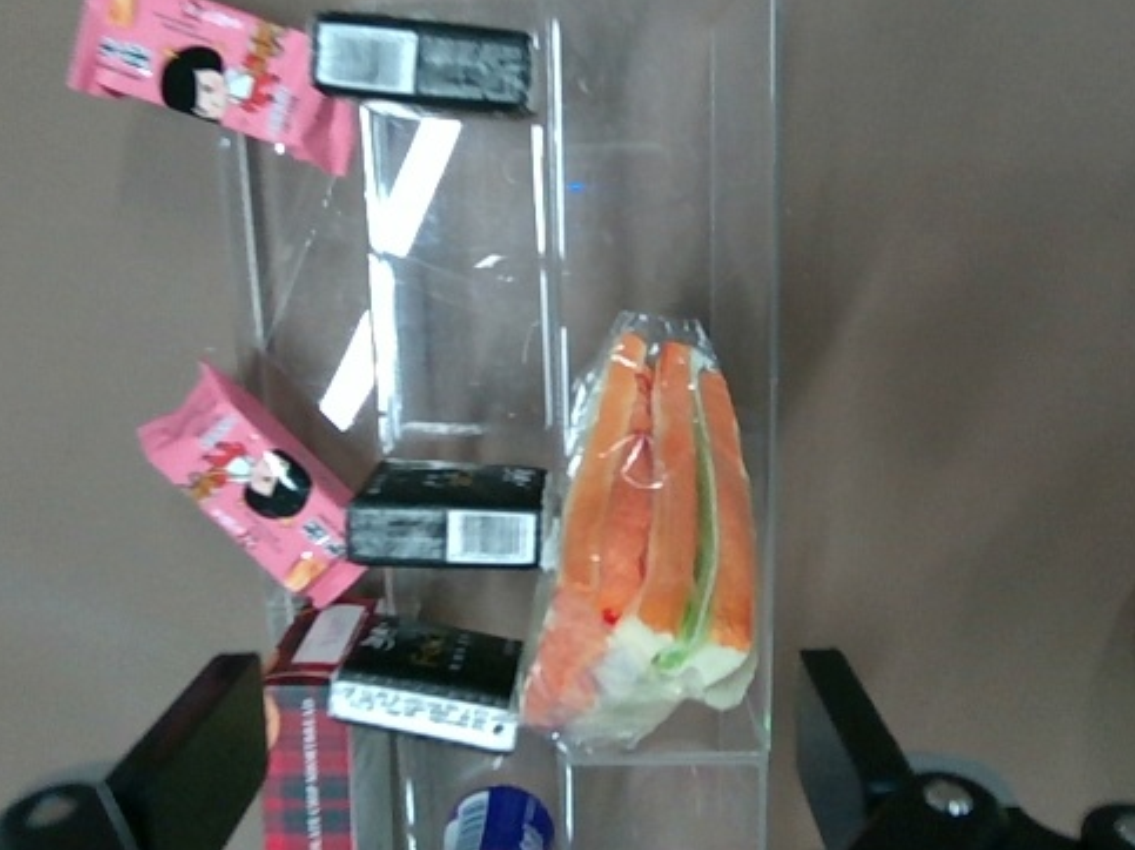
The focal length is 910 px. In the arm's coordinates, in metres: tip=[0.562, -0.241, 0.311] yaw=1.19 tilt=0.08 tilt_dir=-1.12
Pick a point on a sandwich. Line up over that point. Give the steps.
Sandwich: pixel (642, 534)
Where the gripper would land: (579, 476)
Error right in the picture ≈ 0.017 m
Error up in the picture ≈ -0.010 m
Picture right, in the arm's axes = (cos(yaw), sin(yaw)) = (cos(1.19), sin(1.19)) = (0.372, 0.928)
Picture up, in the arm's axes = (-sin(yaw), cos(yaw)) = (-0.928, 0.372)
Move = error right · picture right + error up · picture up = 0.017 · (0.372, 0.928) + (-0.010) · (-0.928, 0.372) = (0.016, 0.012) m
New position = tip + move = (0.562, -0.241) + (0.016, 0.012) = (0.578, -0.229) m
Length of the move = √(0.016² + 0.012²) = 0.02000 m
Lined up already (within 0.02 m)? 0.02000 ≥ 0.02, so no
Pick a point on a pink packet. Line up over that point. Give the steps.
Pink packet: pixel (243, 477)
Where the gripper would land: (579, 476)
Error right in the picture ≈ -0.168 m
Error up in the picture ≈ -0.051 m
Picture right, in the arm's axes = (cos(yaw), sin(yaw)) = (cos(1.19), sin(1.19)) = (0.372, 0.928)
Picture up, in the arm's axes = (-sin(yaw), cos(yaw)) = (-0.928, 0.372)
Move = error right · picture right + error up · picture up = -0.168 · (0.372, 0.928) + (-0.051) · (-0.928, 0.372) = (-0.015, -0.175) m
New position = tip + move = (0.562, -0.241) + (-0.015, -0.175) = (0.547, -0.416) m
Length of the move = √((-0.015)² + (-0.175)²) = 0.176 m
Lined up already (within 0.02 m)? 0.176 ≥ 0.02, so no
